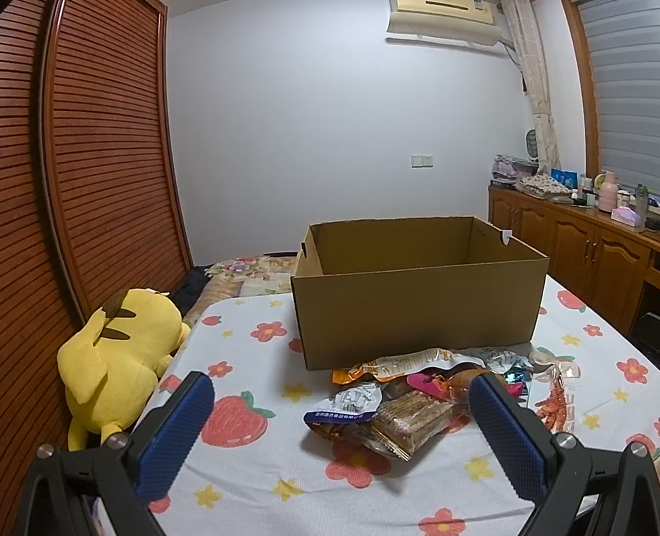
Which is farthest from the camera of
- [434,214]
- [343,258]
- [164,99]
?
[434,214]

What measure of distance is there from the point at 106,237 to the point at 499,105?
2.629m

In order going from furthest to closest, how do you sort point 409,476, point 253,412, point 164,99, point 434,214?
point 434,214 > point 164,99 > point 253,412 > point 409,476

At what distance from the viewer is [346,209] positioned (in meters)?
2.250

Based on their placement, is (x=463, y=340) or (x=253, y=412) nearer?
(x=253, y=412)

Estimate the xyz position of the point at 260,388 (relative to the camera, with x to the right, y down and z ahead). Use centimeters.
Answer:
(-8.2, 13.9, 33.0)

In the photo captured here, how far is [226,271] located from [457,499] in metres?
1.342

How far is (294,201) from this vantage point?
221.6 cm

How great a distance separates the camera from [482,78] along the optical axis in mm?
1842

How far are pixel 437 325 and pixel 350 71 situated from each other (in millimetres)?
2130

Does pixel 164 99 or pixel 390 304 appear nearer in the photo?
pixel 390 304

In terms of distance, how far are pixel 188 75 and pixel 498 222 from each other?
2.651 metres

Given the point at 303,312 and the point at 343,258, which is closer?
the point at 303,312

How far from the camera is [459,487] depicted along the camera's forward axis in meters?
0.184

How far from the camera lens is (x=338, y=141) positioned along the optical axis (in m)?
2.058

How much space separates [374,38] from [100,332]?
234.5 centimetres

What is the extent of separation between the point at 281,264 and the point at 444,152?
5.004ft

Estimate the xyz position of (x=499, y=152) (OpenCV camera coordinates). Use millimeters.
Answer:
(1355, -963, 2066)

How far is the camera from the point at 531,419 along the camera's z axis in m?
0.066

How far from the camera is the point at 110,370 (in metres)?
0.501

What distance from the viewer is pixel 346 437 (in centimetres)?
23.5

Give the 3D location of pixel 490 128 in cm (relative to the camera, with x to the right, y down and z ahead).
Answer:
(125.2, -113.1, 200.0)

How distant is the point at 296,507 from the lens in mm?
185
